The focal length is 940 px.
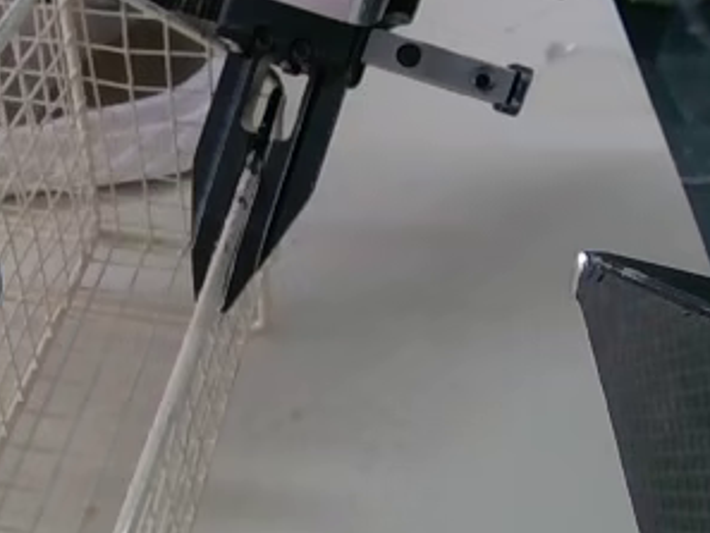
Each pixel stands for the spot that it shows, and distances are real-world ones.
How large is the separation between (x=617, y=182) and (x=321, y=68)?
22.2 cm

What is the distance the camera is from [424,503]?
29.8 centimetres

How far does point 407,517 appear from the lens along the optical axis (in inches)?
11.59

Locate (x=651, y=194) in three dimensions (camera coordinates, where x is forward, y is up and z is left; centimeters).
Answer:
(41.7, 3.1, -12.2)

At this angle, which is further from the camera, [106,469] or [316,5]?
[106,469]

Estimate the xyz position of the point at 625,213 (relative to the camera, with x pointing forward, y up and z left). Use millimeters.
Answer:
(406, 22, -108)

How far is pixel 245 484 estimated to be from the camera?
297 mm

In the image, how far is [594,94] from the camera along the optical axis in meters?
0.467

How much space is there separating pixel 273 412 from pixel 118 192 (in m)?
0.131

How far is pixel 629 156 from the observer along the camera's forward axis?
43.3 cm

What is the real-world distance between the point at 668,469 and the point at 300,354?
25.1 centimetres

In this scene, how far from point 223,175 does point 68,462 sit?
0.116 m

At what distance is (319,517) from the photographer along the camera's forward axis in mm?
291

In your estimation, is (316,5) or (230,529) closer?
(316,5)

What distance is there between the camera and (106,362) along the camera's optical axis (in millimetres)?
327

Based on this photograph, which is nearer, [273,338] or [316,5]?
[316,5]

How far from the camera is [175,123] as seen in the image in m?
0.372

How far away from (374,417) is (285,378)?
0.107 ft

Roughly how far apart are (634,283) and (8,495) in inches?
9.63

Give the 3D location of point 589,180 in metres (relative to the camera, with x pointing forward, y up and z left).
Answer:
(0.419, 0.037, -0.098)

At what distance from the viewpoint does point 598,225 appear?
0.397 meters
